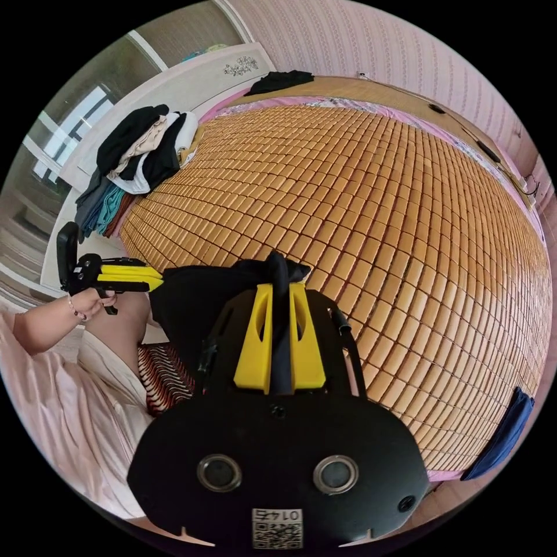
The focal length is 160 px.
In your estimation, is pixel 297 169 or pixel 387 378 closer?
pixel 387 378

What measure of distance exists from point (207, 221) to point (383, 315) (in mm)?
338

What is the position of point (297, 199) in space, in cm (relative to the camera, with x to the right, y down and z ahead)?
(3.1, -14.8, 25.8)

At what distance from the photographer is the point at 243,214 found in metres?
0.275

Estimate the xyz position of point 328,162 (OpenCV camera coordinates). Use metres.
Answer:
(0.099, -0.248, 0.267)

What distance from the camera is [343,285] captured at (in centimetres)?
20.0

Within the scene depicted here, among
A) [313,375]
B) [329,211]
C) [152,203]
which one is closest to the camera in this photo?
[313,375]

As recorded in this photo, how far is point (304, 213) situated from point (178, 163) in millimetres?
504

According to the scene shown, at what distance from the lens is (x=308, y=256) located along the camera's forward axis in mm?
224

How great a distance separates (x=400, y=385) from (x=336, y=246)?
0.203 metres

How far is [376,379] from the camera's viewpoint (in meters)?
0.157

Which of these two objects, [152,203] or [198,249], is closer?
[198,249]

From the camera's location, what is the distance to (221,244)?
0.878ft

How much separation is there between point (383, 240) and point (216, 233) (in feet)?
0.906

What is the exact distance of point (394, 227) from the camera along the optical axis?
0.655 ft

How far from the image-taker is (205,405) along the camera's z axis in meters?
0.044

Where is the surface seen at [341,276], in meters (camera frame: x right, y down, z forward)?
(0.080, -0.012, 0.203)

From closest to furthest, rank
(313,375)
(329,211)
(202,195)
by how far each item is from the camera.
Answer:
(313,375)
(329,211)
(202,195)

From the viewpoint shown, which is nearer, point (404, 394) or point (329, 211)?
point (404, 394)

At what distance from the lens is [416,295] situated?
16.7 centimetres

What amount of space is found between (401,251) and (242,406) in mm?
245

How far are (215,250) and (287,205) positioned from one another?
14.5 centimetres

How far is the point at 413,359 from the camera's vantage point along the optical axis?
0.489 feet
